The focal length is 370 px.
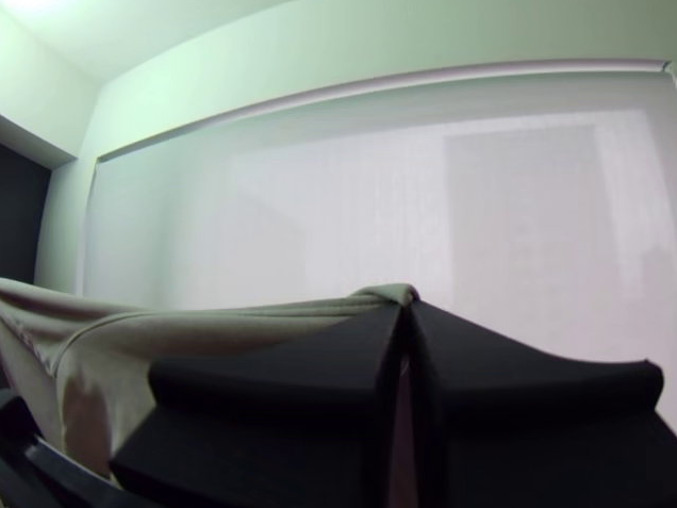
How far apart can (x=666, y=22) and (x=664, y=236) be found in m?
0.595

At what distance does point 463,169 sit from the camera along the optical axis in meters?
0.657

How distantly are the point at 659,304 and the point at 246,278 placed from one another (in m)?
0.856

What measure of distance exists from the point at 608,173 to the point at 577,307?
0.271 metres

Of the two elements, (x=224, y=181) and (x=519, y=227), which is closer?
(x=519, y=227)

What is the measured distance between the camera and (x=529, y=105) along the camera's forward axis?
620 mm

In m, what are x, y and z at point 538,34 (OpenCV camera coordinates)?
(0.434, -0.494, 0.624)

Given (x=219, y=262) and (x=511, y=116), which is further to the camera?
(x=219, y=262)

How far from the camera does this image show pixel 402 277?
0.678 m

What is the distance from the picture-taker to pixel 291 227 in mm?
775

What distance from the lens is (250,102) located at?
0.865 meters

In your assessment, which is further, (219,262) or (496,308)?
(219,262)

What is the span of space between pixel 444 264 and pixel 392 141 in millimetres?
274

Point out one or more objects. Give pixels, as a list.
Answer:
- shirt (164,342)

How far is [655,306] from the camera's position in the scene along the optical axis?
0.490m

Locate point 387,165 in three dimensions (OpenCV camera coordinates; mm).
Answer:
(97, -177, 714)

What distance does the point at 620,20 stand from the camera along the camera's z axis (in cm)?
54.7

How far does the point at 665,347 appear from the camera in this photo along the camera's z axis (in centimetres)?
46.9
